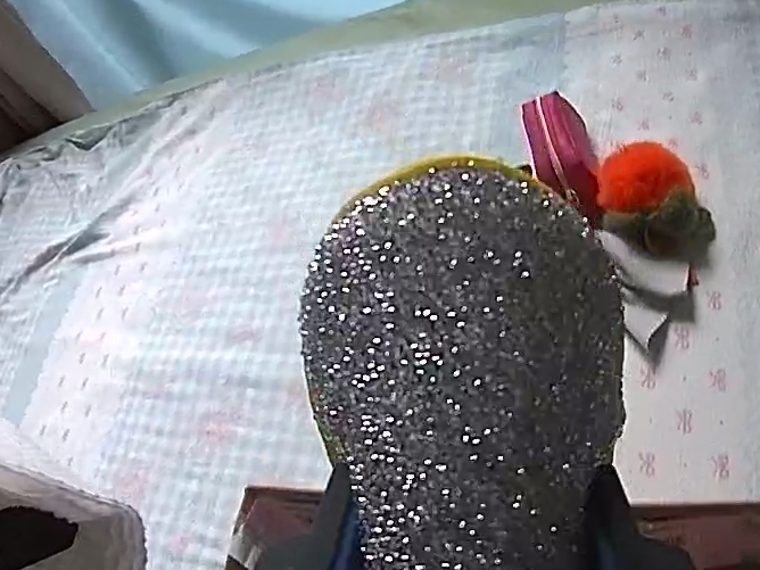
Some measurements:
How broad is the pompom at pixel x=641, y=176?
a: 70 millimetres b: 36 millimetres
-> a
